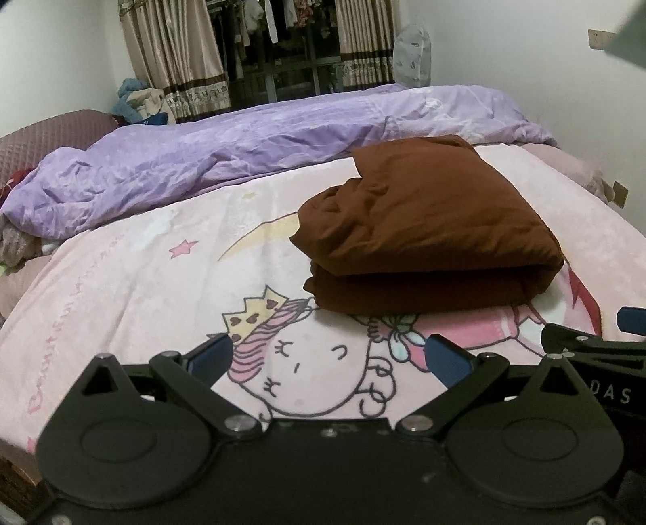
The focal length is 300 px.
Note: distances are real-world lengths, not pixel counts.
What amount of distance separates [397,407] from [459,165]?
256mm

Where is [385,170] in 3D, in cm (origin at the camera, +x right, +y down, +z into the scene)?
(6.2, -10.0, 31.9)

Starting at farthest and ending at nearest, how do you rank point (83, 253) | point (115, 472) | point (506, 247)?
point (83, 253) > point (506, 247) > point (115, 472)

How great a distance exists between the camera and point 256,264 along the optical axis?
0.404m

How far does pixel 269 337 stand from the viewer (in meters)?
0.297

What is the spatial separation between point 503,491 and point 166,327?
1.219 feet

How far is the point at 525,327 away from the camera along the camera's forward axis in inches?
9.67

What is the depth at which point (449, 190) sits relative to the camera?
270mm

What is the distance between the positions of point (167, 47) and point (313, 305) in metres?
2.731

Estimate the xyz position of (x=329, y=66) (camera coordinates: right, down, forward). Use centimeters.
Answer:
(-0.4, -225.1, 295.3)

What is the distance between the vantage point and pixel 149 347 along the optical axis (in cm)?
30.0

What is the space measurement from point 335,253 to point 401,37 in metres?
2.718

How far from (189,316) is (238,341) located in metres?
0.087

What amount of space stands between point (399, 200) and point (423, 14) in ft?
8.736

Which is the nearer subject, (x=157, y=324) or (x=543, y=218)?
(x=157, y=324)

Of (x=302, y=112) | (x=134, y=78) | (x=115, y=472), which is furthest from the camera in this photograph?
(x=134, y=78)

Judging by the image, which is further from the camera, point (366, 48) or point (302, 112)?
point (366, 48)

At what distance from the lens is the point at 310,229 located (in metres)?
0.272

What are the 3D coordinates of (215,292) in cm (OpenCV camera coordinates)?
(-14.6, 4.0, 36.7)

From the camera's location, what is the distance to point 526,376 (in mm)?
77

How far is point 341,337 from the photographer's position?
28.4cm

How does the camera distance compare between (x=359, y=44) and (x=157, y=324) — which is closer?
(x=157, y=324)

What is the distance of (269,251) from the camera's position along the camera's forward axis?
42.5 centimetres
